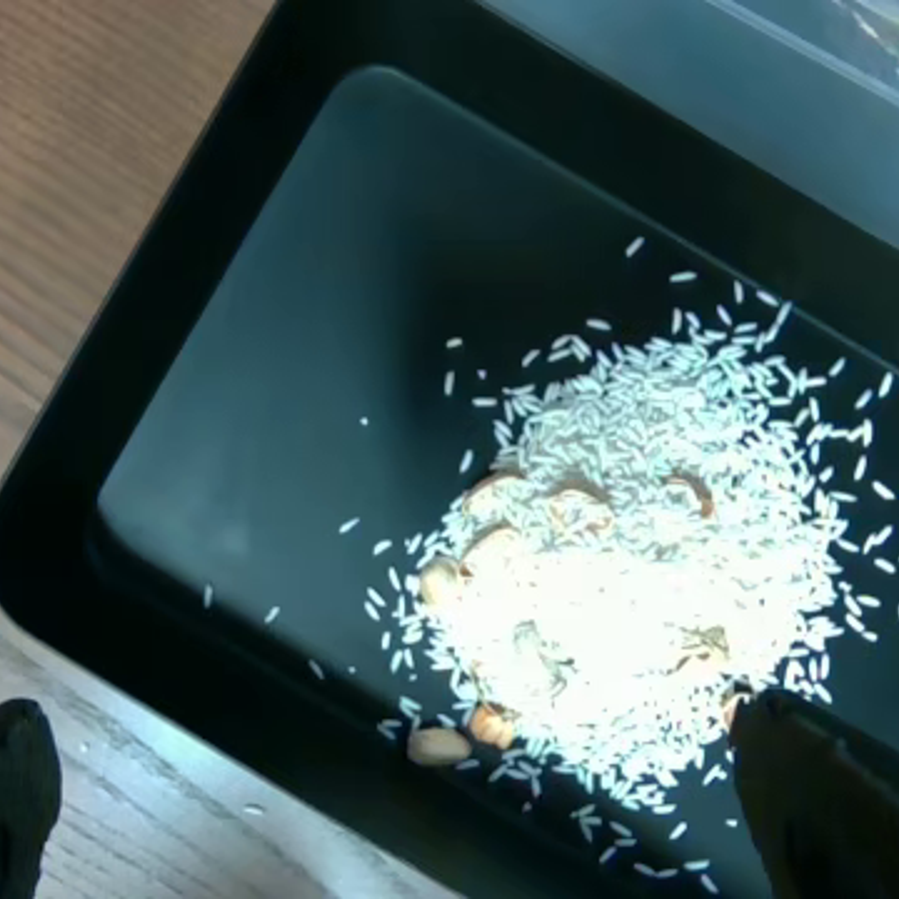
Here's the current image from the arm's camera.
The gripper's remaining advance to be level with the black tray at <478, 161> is 17.0 cm.
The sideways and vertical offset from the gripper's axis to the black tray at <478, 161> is 2.5 cm right and 4.5 cm up.
